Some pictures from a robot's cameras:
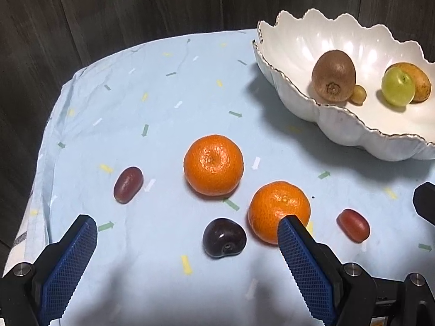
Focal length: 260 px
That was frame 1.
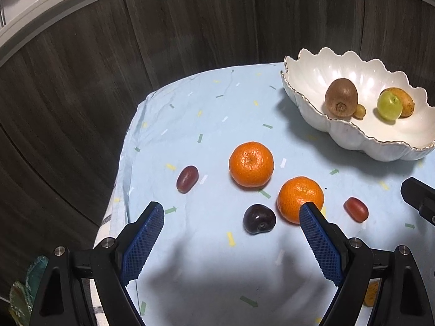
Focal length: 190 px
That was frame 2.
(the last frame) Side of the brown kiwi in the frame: right.
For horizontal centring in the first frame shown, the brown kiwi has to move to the left.
